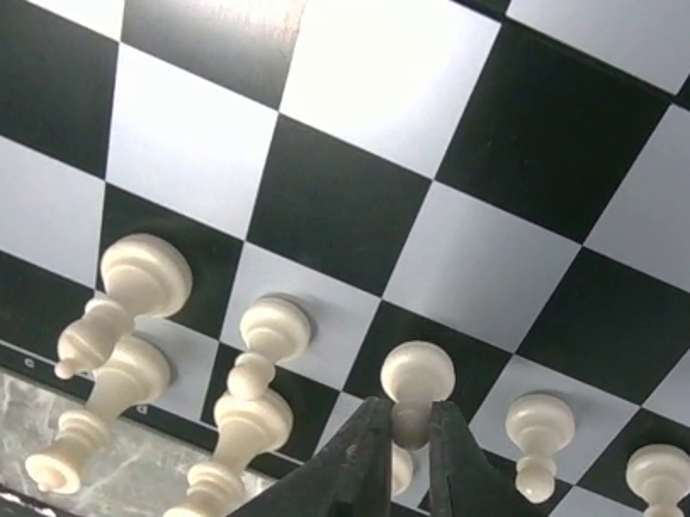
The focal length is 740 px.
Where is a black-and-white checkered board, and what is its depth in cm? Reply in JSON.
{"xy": [665, 157], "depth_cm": 13.0}
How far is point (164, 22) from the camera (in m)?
0.132
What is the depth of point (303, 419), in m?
0.189
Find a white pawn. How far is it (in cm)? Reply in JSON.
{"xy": [145, 271], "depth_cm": 15.8}
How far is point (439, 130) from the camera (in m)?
0.135
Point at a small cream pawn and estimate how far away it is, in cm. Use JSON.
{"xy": [276, 327], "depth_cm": 16.3}
